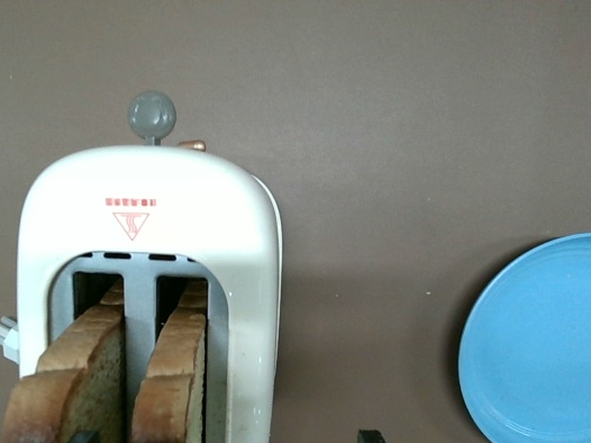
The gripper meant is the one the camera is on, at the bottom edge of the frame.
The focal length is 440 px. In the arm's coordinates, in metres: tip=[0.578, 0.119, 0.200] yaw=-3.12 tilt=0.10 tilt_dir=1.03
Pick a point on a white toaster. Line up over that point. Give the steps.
White toaster: at (254, 259)
Where the gripper would land: (242, 384)
Offset right in the image: about 0.006 m
Offset up in the image: about 0.061 m
Image right, in the arm's axes = (cos(yaw), sin(yaw)) = (cos(-3.12), sin(-3.12)) = (-1.000, -0.022)
Image up, in the arm's axes = (-sin(yaw), cos(yaw)) = (0.022, -1.000)
Move = offset right * image right + offset up * image up = 0.006 * (-1.000, -0.022) + 0.061 * (0.022, -1.000) = (-0.005, -0.061) m
Goal = tip + move = (0.578, 0.119) + (-0.005, -0.061) = (0.573, 0.058) m
Distance to move = sqrt((-0.005)^2 + (-0.061)^2) = 0.061 m
Lined up before the move (within 0.02 m)? 0.061 >= 0.02, so no
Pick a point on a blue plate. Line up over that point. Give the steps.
Blue plate: at (546, 350)
Where the gripper would land: (242, 384)
Offset right in the image: about 0.242 m
Offset up in the image: about -0.040 m, after correcting for the viewing angle (in raw pixels, the point is above the landing spot)
Image right, in the arm's axes = (cos(yaw), sin(yaw)) = (cos(-3.12), sin(-3.12)) = (-1.000, -0.022)
Image up, in the arm's axes = (-sin(yaw), cos(yaw)) = (0.022, -1.000)
Move = offset right * image right + offset up * image up = 0.242 * (-1.000, -0.022) + (-0.040) * (0.022, -1.000) = (-0.243, 0.035) m
Goal = tip + move = (0.578, 0.119) + (-0.243, 0.035) = (0.335, 0.154) m
Distance to move = sqrt((-0.243)^2 + 0.035^2) = 0.246 m
Lined up before the move (within 0.02 m)? 0.246 >= 0.02, so no
